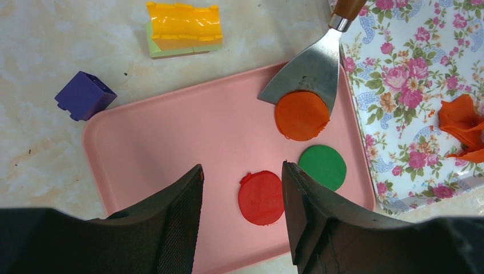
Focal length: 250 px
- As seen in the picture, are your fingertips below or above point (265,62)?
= below
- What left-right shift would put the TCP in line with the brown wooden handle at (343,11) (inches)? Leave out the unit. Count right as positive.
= 3.3
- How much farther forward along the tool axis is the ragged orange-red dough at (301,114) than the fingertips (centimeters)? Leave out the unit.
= 12.4
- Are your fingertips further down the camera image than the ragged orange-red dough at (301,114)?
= yes
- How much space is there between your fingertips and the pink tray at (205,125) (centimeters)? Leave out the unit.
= 15.0
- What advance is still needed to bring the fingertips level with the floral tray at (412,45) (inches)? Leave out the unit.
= 7.9
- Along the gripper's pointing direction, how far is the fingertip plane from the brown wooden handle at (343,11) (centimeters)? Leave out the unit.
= 13.9
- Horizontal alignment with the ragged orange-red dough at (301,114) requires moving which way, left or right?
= right
